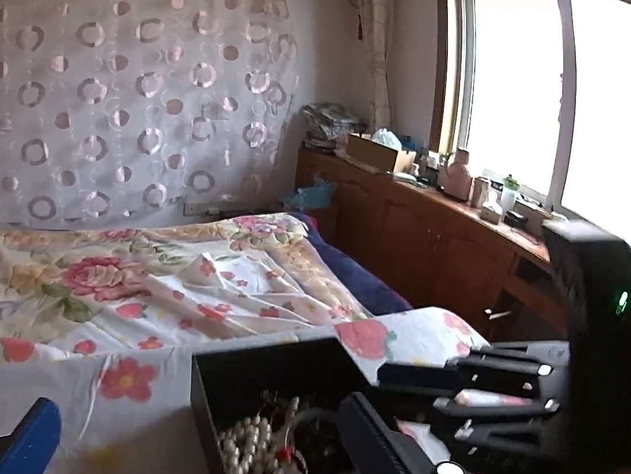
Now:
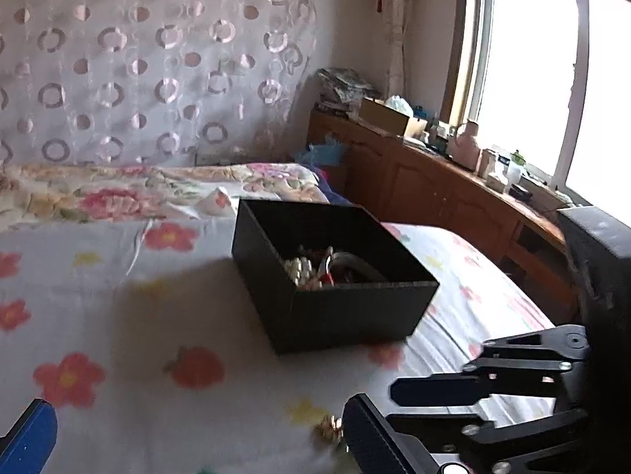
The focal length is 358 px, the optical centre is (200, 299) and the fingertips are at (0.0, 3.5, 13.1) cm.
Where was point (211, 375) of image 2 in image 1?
out of view
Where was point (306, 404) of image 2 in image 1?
out of view
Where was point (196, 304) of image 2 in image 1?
out of view
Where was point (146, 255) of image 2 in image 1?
[102, 408]
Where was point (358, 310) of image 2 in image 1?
out of view
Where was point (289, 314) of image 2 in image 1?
out of view
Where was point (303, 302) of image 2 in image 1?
out of view
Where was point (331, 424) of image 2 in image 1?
out of view
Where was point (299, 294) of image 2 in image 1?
out of view
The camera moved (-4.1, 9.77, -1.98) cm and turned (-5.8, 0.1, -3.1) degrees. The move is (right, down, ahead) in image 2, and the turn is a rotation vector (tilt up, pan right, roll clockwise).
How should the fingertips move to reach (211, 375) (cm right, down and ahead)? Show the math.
Same point in image 1: out of view, so can't triangulate
Depth by eye ≈ 21.3 cm
Right of the camera = (x - centre x) × depth / focal length = (211 - 200) × 21.3 / 358 = 0.7 cm
Down from the camera = (y - centre y) × depth / focal length = (375 - 299) × 21.3 / 358 = 4.5 cm
From the fingertips = (right, down, depth) - fingertips = (0.7, 4.5, 21.3) - (0.0, 3.5, 13.1) = (0.7, 1.0, 8.2) cm
Between the fingers? no
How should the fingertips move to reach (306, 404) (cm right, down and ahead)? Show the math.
Same point in image 1: out of view, so can't triangulate
Depth by eye ≈ 20.0 cm
Right of the camera ≈ 6.3 cm
Down from the camera ≈ 6.2 cm
From the fingertips = (right, down, depth) - fingertips = (6.3, 6.2, 20.0) - (0.0, 3.5, 13.1) = (6.3, 2.7, 6.9) cm
Between the fingers? no
